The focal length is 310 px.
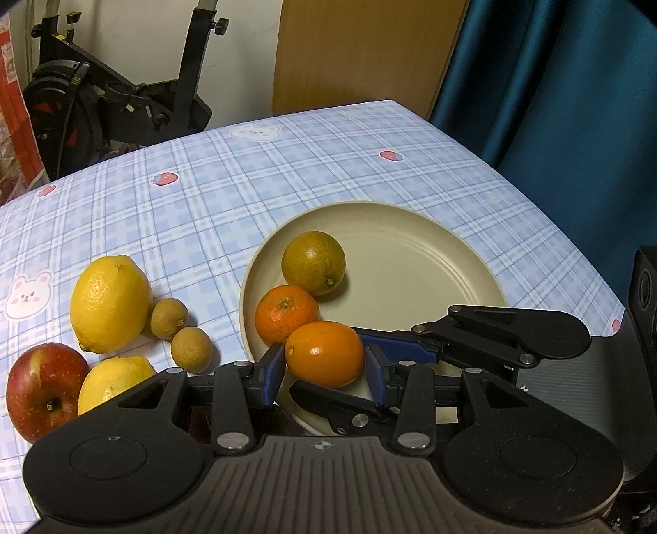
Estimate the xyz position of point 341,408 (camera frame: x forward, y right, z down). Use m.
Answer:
(0.124, 0.007, 0.055)

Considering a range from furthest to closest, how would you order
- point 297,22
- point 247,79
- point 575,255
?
1. point 247,79
2. point 297,22
3. point 575,255

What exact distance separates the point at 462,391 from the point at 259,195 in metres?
0.25

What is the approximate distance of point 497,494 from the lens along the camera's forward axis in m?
0.04

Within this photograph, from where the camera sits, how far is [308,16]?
37.4 cm

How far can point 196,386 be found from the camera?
9.2 centimetres

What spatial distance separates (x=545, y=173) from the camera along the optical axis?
37.7cm

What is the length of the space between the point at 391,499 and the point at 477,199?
0.37 m

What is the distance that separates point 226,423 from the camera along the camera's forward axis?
6.8 cm

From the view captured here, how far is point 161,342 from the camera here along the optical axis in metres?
0.18

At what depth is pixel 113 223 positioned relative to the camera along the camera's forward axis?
0.781 ft

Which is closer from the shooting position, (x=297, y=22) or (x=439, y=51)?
(x=297, y=22)

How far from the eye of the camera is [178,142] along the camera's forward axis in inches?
12.99

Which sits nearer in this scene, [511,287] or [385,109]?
[511,287]

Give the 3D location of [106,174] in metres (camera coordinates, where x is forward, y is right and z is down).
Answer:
(0.281, -0.253, -0.121)

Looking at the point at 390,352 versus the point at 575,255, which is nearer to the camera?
the point at 390,352

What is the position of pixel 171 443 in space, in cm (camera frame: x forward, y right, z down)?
(5.5, -3.4, 3.6)

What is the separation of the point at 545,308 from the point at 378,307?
18.4cm

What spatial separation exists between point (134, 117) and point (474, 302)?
1.02 metres

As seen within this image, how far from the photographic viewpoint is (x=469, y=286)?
0.23m

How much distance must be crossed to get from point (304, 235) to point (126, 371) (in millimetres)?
132

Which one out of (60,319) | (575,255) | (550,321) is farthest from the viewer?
(575,255)

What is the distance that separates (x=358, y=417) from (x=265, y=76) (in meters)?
1.19
